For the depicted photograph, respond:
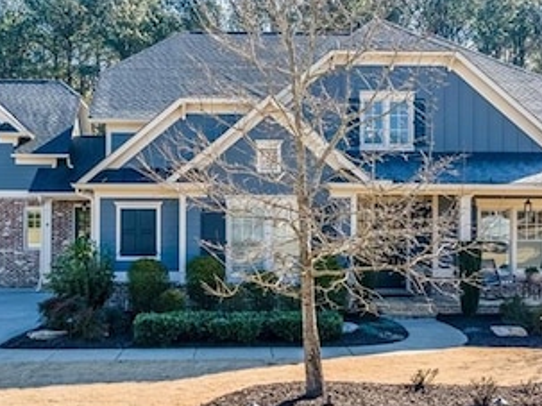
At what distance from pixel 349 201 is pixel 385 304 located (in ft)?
8.69

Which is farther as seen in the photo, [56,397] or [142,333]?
[142,333]

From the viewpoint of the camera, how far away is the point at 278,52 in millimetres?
9373

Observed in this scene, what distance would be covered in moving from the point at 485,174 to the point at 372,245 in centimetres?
966

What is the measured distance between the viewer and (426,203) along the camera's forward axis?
17.0 metres

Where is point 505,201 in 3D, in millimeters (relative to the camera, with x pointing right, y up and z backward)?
(6134, 32, -17249)

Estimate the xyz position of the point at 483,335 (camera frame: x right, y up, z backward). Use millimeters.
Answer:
(4253, -2683, -13042)

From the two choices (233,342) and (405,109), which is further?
(405,109)

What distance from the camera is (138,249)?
15.7 metres

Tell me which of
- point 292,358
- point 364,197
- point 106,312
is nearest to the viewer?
point 292,358

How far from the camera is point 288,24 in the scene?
7492 mm

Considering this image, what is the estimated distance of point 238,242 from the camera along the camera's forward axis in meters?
15.3

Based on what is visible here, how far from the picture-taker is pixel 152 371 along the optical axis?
9.82 metres

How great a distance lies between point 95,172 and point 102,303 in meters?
3.77

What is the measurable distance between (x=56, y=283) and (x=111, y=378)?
181 inches

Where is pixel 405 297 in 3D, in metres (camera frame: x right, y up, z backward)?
(3.32, -2.39, -16.03)

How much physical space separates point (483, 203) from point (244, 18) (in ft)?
37.4

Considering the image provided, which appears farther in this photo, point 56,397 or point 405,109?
point 405,109

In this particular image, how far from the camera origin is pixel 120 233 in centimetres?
1566

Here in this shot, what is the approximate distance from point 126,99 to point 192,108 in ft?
11.6

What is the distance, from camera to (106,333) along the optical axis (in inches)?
487

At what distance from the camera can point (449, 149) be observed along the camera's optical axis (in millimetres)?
17556

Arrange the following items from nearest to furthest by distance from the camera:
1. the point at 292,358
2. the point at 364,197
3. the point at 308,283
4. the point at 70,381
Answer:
1. the point at 308,283
2. the point at 70,381
3. the point at 292,358
4. the point at 364,197
